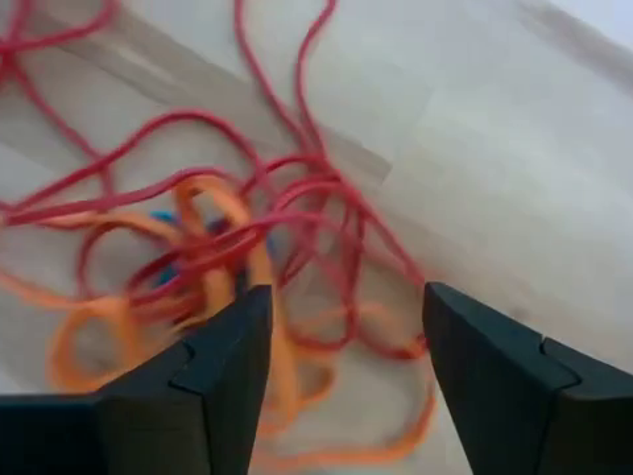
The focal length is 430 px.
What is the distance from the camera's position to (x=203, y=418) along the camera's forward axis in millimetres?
57

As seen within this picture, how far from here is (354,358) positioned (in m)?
0.143

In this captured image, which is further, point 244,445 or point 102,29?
point 102,29

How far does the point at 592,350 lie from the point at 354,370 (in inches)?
3.32

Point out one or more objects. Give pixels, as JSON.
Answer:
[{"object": "bands", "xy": [201, 264]}]

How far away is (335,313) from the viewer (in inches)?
5.57

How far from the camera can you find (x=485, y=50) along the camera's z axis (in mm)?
144

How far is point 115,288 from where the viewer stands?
138 mm

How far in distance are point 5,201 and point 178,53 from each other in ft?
0.239

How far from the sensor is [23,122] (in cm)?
13.6

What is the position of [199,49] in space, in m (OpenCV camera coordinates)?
(-0.038, -0.061, 0.138)

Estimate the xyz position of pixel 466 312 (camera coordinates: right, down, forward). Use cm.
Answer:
(3.1, 1.5, 8.8)

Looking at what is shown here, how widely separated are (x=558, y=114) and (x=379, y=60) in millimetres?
65

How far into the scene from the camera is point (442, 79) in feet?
0.471

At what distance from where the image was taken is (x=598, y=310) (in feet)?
0.487

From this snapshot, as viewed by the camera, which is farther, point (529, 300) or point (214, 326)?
point (529, 300)

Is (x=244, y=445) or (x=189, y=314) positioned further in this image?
(x=189, y=314)

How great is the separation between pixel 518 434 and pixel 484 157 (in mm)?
100
